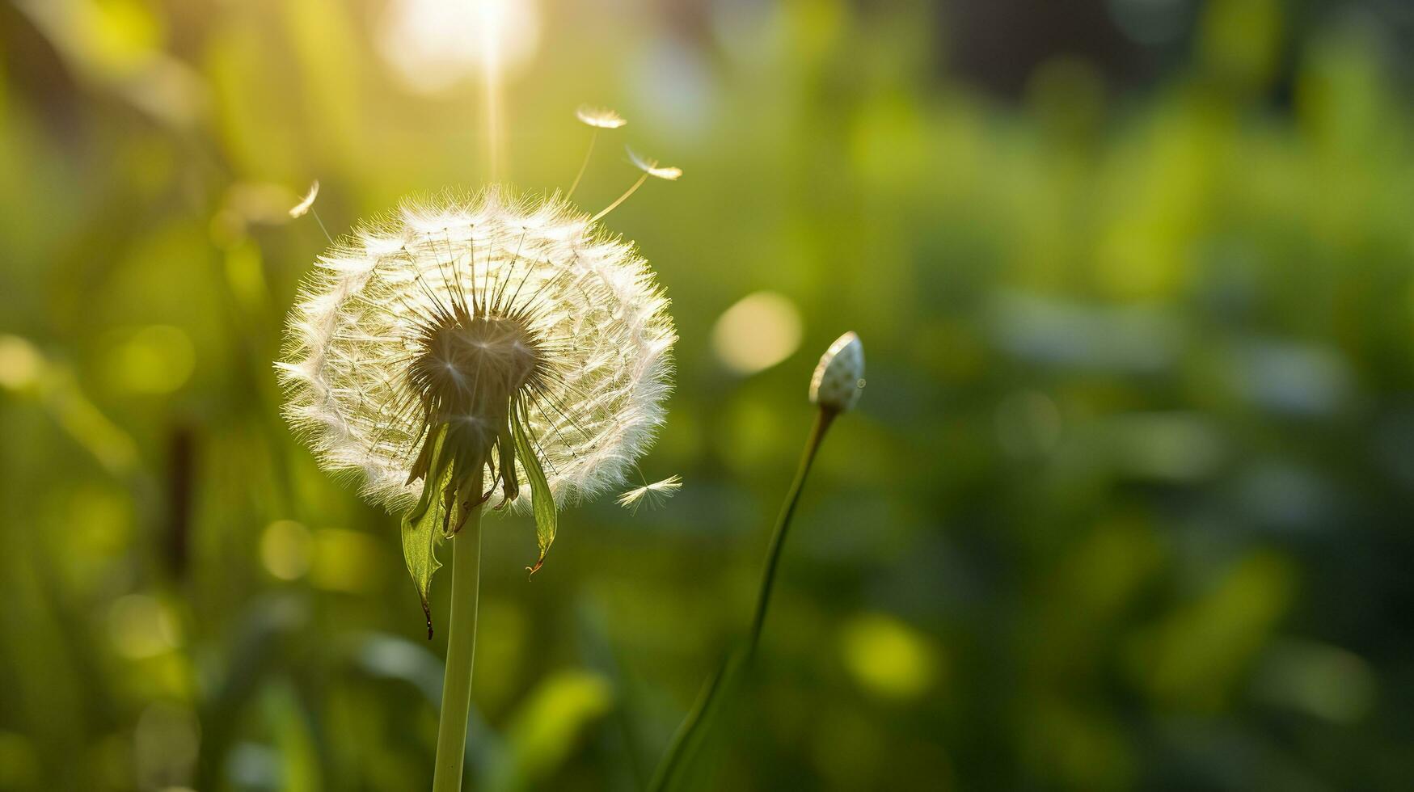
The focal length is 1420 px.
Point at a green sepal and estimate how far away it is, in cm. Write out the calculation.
Pixel: (428, 524)
Edges: (428, 637), (445, 424)
Span in pixels = sqrt((445 - 428)**2 + (637 - 424)**2) = 214 px
Real span ~ 2.4 cm
Depth = focal length * real span / span in pixels = 1420 * 2.4 / 214 = 15.9 cm
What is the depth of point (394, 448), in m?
0.180
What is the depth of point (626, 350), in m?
0.191
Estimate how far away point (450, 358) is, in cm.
16.1
